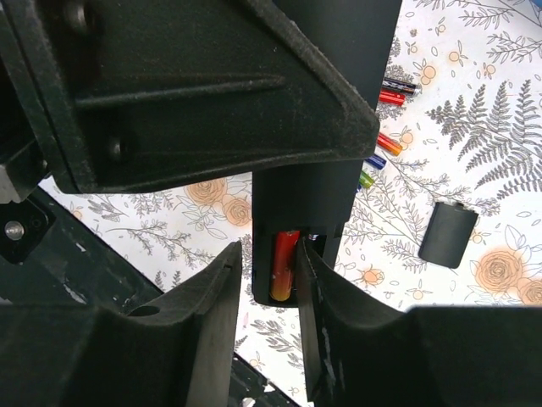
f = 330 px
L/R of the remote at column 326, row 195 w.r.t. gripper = Right.
